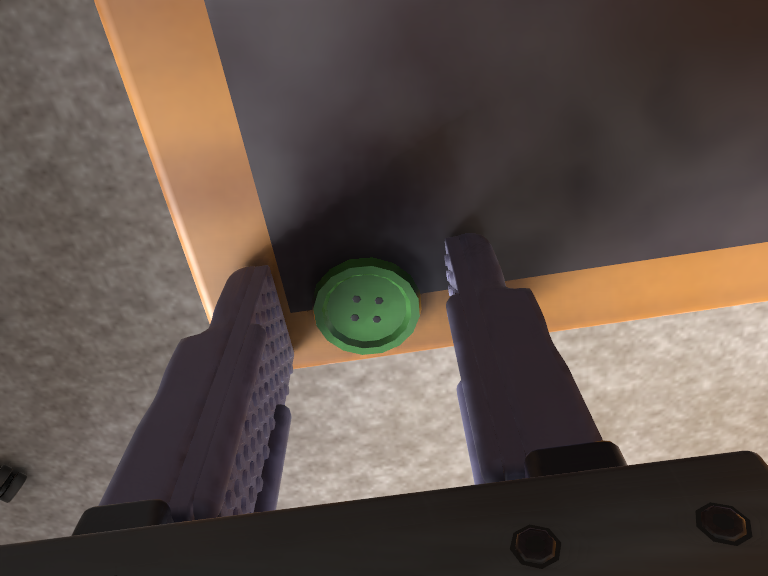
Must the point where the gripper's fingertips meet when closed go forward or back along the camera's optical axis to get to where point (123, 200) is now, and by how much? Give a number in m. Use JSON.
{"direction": "forward", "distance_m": 0.677}

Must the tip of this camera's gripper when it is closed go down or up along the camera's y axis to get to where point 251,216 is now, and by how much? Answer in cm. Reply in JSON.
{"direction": "up", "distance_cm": 2.0}

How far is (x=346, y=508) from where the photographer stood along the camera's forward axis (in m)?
0.066

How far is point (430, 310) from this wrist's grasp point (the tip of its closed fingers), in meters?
0.017

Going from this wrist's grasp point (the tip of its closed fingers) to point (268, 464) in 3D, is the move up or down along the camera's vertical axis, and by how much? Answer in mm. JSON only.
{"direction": "down", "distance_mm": 32}

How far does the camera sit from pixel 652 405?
3.387ft

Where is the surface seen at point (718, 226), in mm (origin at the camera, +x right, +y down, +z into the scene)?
(81, -15, 146)

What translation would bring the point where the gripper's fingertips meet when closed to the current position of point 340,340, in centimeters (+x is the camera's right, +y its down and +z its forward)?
(-0.6, 1.1, 0.0)

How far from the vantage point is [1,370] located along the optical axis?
0.966m

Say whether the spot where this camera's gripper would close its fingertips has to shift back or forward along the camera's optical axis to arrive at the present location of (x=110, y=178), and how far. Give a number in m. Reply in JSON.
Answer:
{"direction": "forward", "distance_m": 0.662}

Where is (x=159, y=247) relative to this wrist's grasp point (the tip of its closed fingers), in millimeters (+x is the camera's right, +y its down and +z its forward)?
(-320, -61, 713)

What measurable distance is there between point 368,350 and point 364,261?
0.025m

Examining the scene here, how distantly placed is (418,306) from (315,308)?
0.084ft

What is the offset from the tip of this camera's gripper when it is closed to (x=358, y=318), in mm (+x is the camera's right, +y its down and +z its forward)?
(-2, 5, -1)

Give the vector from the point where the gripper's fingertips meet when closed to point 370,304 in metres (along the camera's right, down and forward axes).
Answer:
(0.001, 0.001, -0.003)

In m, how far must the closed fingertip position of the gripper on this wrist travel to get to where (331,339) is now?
0.014

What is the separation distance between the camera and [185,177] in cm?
13.7

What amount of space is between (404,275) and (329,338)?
26mm

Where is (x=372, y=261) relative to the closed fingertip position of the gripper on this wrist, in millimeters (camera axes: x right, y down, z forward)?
(2, -9, -9)

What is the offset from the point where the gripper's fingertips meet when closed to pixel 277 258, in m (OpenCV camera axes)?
(-0.021, -0.010, -0.006)
